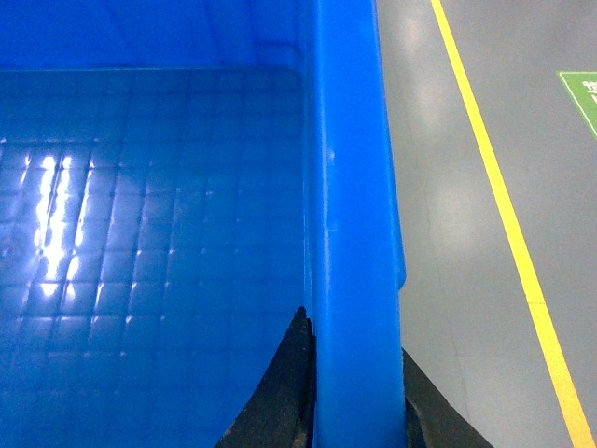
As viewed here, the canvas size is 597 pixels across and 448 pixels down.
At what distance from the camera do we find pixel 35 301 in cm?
23.3

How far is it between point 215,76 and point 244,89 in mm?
25

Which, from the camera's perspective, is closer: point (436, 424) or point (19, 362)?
point (436, 424)

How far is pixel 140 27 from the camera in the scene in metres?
0.25

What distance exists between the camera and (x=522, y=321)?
1.15 m

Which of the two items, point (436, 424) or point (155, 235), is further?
point (155, 235)

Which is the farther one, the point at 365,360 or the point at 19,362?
the point at 19,362

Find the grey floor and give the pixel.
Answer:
[465, 280]

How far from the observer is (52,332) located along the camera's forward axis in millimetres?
226

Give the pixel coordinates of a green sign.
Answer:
(580, 92)

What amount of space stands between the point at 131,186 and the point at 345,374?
0.770ft

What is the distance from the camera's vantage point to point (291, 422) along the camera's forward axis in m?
0.06

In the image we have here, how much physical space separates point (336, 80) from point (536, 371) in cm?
132.8

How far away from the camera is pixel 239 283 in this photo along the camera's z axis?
23.4cm

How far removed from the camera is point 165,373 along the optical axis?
0.22 meters

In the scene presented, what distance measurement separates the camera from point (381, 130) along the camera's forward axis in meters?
0.08

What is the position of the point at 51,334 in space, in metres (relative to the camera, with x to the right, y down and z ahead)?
(-0.155, 0.063, 0.226)

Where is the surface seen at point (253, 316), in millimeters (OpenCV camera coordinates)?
(-32, 52, 228)

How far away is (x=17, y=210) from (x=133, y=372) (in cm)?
14.0
